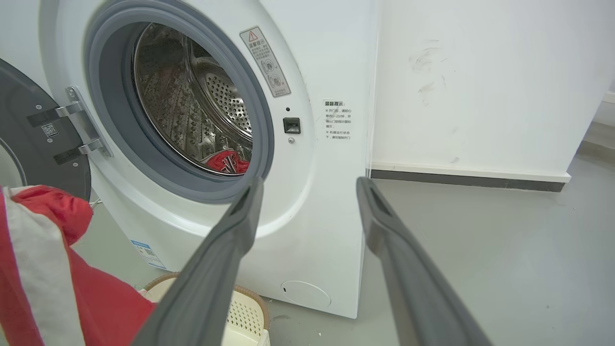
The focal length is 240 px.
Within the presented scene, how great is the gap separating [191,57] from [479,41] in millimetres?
857

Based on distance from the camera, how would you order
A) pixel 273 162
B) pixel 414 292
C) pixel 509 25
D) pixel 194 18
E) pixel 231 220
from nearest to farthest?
1. pixel 414 292
2. pixel 231 220
3. pixel 194 18
4. pixel 273 162
5. pixel 509 25

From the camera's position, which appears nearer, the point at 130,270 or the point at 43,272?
the point at 43,272

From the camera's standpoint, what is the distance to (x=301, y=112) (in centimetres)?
30.4

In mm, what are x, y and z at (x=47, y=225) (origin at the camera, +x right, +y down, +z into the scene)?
(-220, 48, 191)

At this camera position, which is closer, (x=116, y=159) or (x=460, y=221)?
(x=116, y=159)

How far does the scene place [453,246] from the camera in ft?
2.26

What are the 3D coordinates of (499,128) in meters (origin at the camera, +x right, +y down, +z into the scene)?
(0.647, -0.136, 0.765)

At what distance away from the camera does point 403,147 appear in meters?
0.91

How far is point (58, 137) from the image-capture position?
1.309ft

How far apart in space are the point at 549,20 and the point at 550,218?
59.4cm

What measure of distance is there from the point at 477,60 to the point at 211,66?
2.650 ft

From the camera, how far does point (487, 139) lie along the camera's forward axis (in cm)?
79.5

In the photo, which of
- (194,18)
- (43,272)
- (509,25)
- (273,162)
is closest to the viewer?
(43,272)

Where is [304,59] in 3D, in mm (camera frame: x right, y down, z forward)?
(-1, -116, 251)

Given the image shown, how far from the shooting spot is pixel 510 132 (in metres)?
0.76

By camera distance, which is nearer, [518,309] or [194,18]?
[194,18]

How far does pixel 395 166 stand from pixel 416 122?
0.20m

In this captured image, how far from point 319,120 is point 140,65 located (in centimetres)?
42.2

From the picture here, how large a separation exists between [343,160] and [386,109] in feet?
2.07

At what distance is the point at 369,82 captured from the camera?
0.25 metres

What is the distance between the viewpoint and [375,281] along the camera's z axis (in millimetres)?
621

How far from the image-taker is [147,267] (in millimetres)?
720
